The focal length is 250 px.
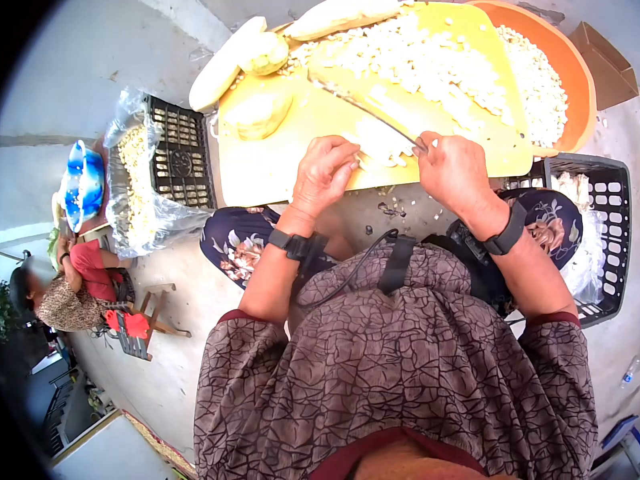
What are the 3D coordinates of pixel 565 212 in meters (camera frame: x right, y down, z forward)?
(0.309, -0.039, 0.193)

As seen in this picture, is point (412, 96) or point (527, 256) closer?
point (527, 256)

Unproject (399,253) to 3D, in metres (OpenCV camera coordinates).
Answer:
(0.125, 0.021, 0.374)

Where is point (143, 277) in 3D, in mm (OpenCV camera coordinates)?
(-985, 193, 1092)

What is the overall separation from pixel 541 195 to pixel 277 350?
0.409 m

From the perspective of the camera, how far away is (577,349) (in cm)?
12.5

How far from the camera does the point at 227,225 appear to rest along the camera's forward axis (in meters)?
0.385

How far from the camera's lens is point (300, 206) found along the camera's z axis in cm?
36.1

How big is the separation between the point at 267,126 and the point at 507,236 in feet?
1.321

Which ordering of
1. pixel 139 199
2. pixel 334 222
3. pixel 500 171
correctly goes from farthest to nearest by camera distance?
pixel 139 199 → pixel 334 222 → pixel 500 171

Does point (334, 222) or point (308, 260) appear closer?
point (308, 260)

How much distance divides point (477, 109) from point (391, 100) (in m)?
0.156

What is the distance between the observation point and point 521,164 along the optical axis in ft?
1.021

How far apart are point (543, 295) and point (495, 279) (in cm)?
11.1

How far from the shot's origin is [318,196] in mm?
349

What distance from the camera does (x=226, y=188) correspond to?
1.577 feet

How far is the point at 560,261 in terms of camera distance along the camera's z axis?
205 millimetres

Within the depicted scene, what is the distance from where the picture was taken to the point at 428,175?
0.240 metres

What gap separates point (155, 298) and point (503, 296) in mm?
1399

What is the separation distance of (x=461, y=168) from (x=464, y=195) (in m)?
0.027

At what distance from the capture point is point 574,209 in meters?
0.196

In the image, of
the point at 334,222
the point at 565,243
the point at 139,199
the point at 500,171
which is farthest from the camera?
the point at 139,199

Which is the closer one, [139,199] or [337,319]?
[337,319]
